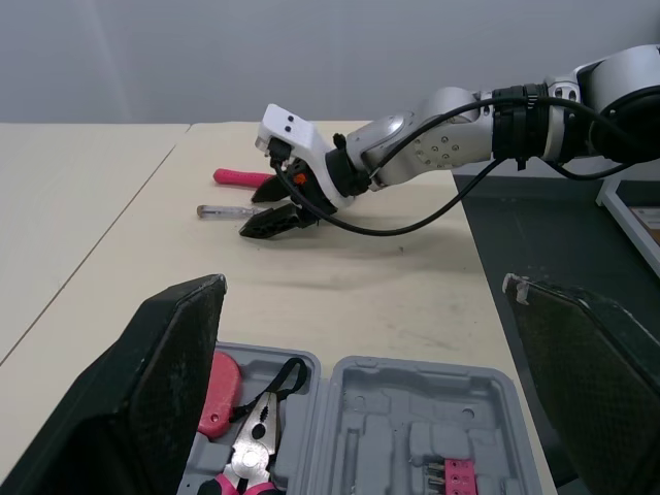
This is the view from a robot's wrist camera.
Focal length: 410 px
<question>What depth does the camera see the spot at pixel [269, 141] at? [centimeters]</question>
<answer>35.0cm</answer>
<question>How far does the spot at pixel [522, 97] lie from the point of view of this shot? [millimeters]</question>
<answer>301mm</answer>
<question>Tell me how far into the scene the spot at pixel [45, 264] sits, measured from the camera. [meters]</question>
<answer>0.404m</answer>
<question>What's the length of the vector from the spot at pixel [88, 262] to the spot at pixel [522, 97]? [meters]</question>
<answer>0.419m</answer>
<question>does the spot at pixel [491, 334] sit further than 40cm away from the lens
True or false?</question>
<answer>false</answer>
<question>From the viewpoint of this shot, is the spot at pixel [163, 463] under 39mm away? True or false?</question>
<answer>false</answer>
